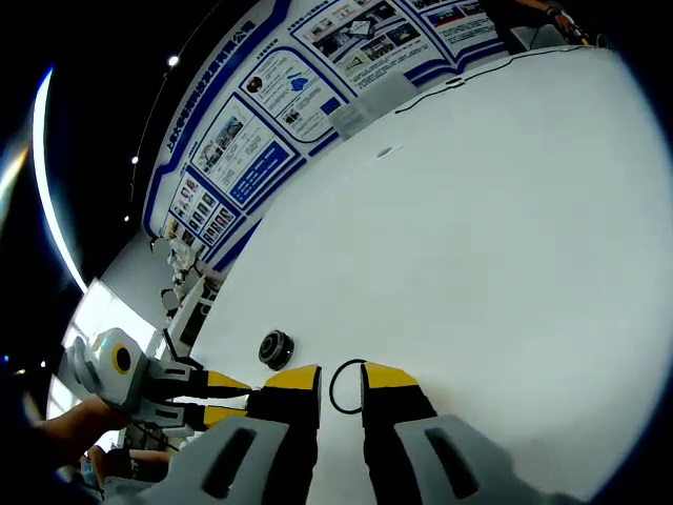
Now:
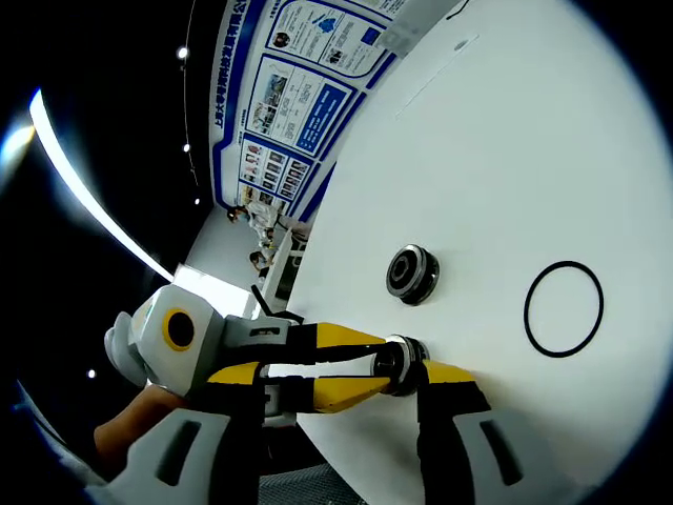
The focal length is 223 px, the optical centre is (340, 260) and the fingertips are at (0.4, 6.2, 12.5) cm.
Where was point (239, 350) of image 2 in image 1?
[157, 381]
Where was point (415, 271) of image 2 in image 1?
[275, 348]
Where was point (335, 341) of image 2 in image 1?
[219, 383]
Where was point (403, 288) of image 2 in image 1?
[267, 358]
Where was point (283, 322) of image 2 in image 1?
[187, 367]
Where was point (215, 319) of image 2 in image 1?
[142, 357]
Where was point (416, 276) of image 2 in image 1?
[275, 351]
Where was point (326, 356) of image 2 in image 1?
[214, 393]
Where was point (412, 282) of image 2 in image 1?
[272, 355]
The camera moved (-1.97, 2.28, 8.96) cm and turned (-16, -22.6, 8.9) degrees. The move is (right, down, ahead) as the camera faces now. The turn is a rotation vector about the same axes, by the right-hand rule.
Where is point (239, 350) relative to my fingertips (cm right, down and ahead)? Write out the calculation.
Same point in image 1: (157, 381)
Lens distortion: too large to triangulate
Depth ≈ 14.5 cm
Right of the camera ≈ -7.6 cm
Down from the camera ≈ 6.8 cm
Offset = (right, down, depth) - fingertips = (-7.6, 6.8, 14.5) - (0.4, 6.2, 12.5) = (-8.0, 0.6, 2.0) cm
Would the fingertips close on that exact spot? no
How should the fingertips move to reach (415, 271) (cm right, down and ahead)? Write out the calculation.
Same point in image 1: (275, 348)
Lens distortion: too large to triangulate
Depth ≈ 14.8 cm
Right of the camera ≈ 5.2 cm
Down from the camera ≈ 0.8 cm
Offset = (right, down, depth) - fingertips = (5.2, 0.8, 14.8) - (0.4, 6.2, 12.5) = (4.8, -5.4, 2.3) cm
Would the fingertips close on that exact spot? no
